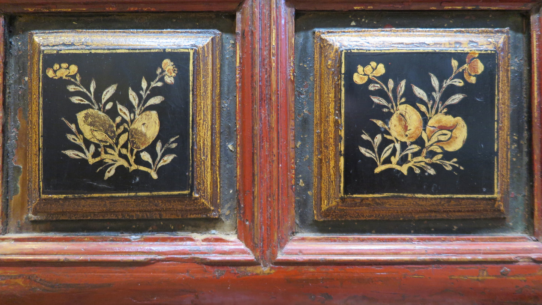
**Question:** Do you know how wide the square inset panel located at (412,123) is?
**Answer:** Approximately 14.5 centimeters.

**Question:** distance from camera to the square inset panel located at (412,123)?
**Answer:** 25.3 centimeters, roughly.

